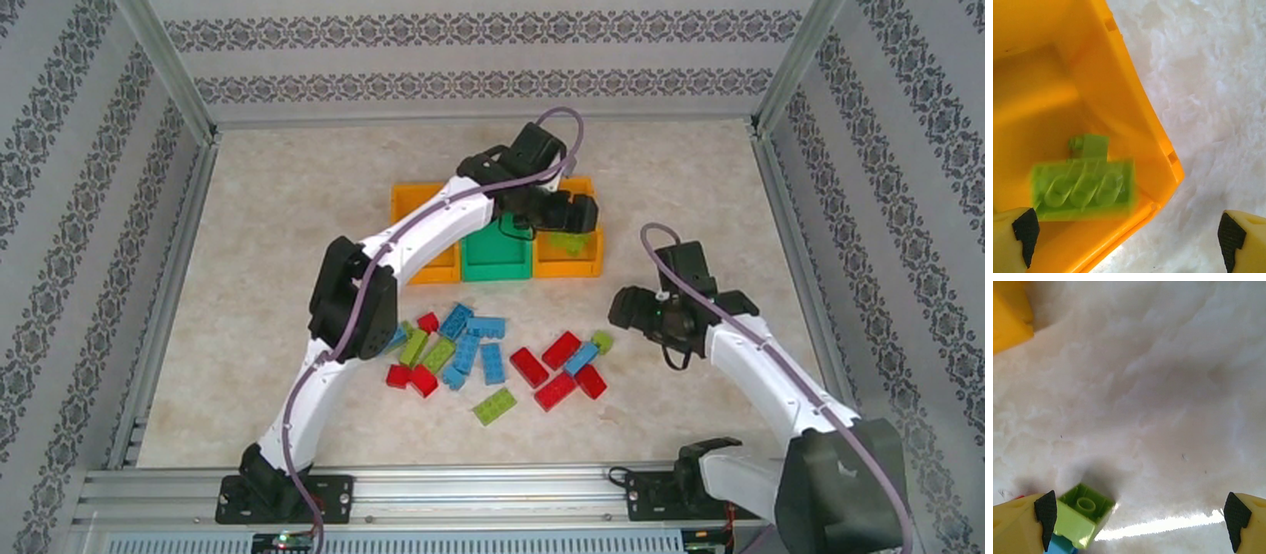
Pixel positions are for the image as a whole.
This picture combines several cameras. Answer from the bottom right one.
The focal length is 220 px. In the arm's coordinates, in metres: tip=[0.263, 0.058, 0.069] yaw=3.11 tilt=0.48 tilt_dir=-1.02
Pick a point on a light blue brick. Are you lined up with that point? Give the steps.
Light blue brick: at (1058, 545)
Spot straight below the gripper: (1163, 467)
Error right in the image ≈ -0.063 m
Error up in the image ≈ -0.048 m
Image right, in the arm's axes = (cos(yaw), sin(yaw)) = (cos(3.11), sin(3.11)) = (-1.000, 0.032)
Image up, in the arm's axes = (-sin(yaw), cos(yaw)) = (-0.032, -1.000)
Move = error right * image right + error up * image up = -0.063 * (-1.000, 0.032) + (-0.048) * (-0.032, -1.000) = (0.065, 0.046) m
Target = tip + move = (0.263, 0.058) + (0.065, 0.046) = (0.328, 0.104) m
Length of the move = sqrt(0.065^2 + 0.046^2) = 0.080 m
Lined up (within 0.02 m)? 0.080 >= 0.02, so no
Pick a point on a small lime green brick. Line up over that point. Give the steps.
Small lime green brick: at (1084, 511)
Spot straight below the gripper: (1163, 467)
Error right in the image ≈ -0.047 m
Error up in the image ≈ -0.026 m
Image right, in the arm's axes = (cos(yaw), sin(yaw)) = (cos(3.11), sin(3.11)) = (-1.000, 0.032)
Image up, in the arm's axes = (-sin(yaw), cos(yaw)) = (-0.032, -1.000)
Move = error right * image right + error up * image up = -0.047 * (-1.000, 0.032) + (-0.026) * (-0.032, -1.000) = (0.048, 0.024) m
Target = tip + move = (0.263, 0.058) + (0.048, 0.024) = (0.311, 0.082) m
Length of the move = sqrt(0.048^2 + 0.024^2) = 0.054 m
Lined up already (within 0.02 m)? 0.054 >= 0.02, so no
